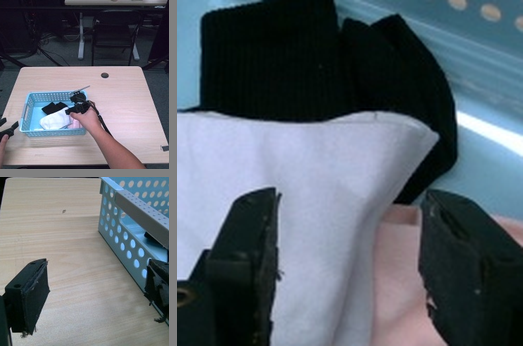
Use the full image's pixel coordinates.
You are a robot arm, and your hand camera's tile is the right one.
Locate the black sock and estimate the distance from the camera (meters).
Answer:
(307, 50), 0.206 meters

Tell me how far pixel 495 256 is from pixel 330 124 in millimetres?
105

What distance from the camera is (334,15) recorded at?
20.8 centimetres

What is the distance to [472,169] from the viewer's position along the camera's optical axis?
0.626 ft

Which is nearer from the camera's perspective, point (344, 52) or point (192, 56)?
point (344, 52)

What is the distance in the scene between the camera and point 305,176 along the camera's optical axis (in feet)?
0.545

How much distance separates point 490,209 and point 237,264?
136 millimetres

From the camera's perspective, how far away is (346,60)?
0.197 m

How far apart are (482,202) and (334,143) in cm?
6.6

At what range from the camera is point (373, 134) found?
6.39 inches

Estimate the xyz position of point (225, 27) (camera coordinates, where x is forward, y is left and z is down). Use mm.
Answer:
(220, 62, -72)

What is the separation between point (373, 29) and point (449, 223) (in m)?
0.125

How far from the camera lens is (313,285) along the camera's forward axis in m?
0.148

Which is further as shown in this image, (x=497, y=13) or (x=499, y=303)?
(x=497, y=13)

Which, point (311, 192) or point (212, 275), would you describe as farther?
point (311, 192)

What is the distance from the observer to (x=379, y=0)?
22.3cm

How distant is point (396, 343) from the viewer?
0.519ft

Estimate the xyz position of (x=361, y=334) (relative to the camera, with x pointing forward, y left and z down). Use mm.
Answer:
(154, -4, 56)
